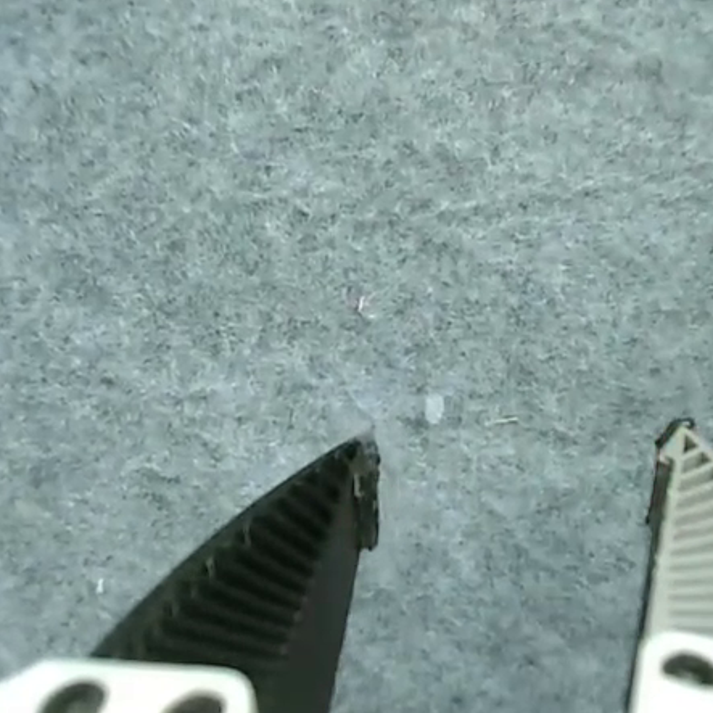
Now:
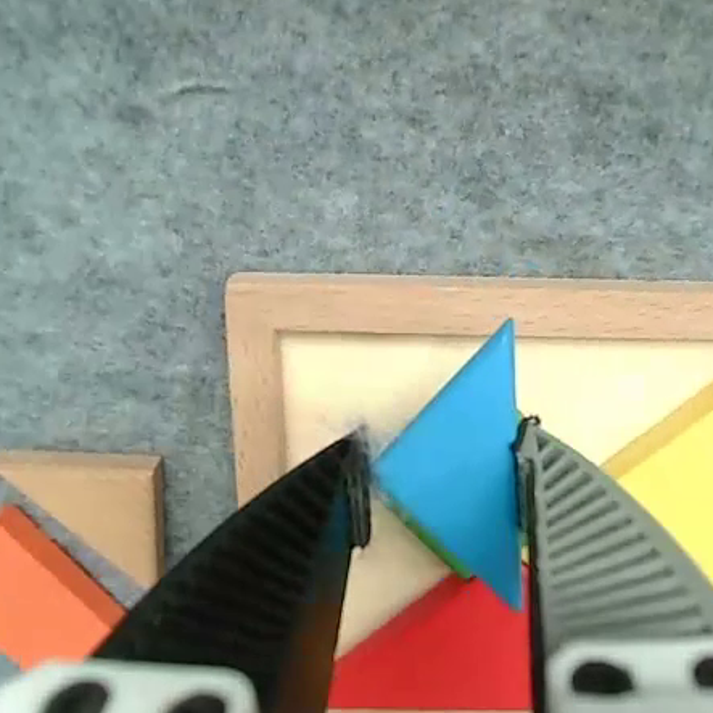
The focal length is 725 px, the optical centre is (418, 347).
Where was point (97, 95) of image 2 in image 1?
out of view
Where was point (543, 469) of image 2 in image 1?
on the gripper
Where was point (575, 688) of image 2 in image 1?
on the gripper
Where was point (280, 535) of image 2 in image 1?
on the gripper
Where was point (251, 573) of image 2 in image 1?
on the gripper
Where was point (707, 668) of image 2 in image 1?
on the gripper
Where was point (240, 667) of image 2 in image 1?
on the gripper
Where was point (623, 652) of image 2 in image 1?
on the gripper
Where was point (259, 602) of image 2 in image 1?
on the gripper
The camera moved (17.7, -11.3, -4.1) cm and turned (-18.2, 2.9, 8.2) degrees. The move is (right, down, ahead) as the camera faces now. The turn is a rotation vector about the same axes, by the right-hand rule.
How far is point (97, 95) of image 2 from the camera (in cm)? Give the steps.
In image 1: out of view, so can't triangulate
Depth ~ 13.5 cm
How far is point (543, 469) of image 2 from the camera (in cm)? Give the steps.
In image 1: it moves with the camera, so can't triangulate
Depth ~ 11.7 cm
